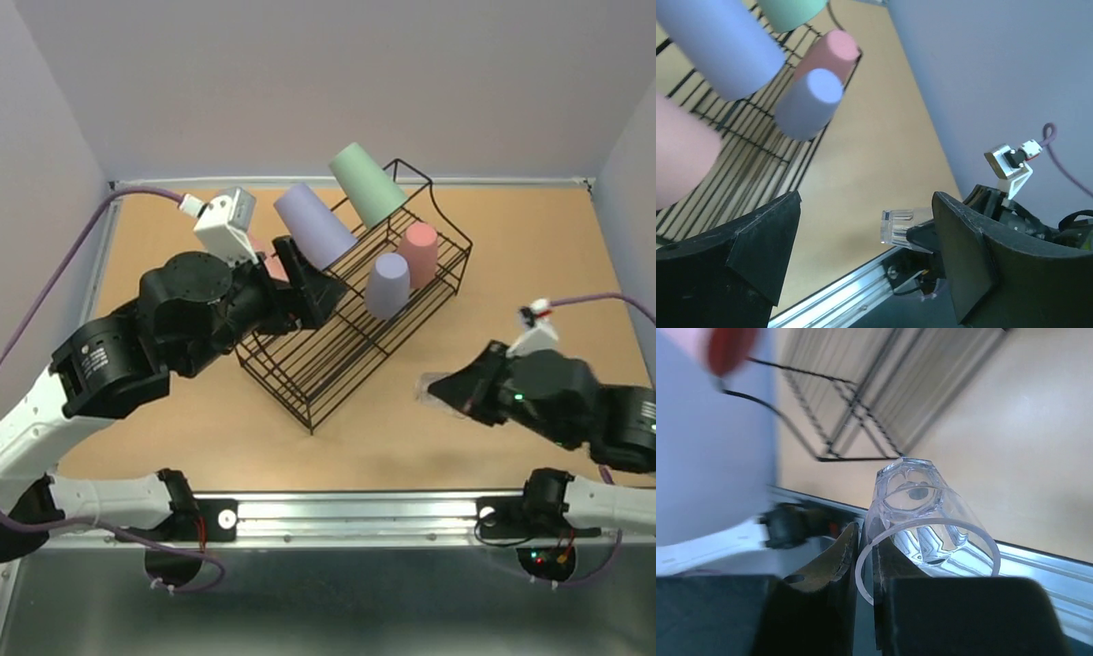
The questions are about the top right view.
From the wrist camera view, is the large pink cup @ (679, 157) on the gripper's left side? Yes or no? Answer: yes
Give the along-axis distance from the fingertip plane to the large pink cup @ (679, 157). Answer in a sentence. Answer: Along the tool axis, the large pink cup @ (679, 157) sits beyond the tool tip by 0.052 meters.
